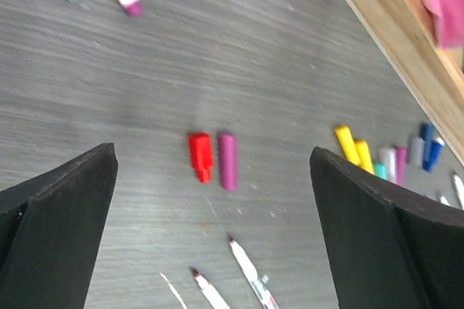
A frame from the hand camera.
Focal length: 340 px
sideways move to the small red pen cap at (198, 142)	Left: 0.011 m
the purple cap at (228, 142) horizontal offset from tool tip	Right: 0.010 m
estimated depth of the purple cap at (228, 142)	0.248 m
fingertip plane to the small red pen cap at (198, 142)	0.052 m
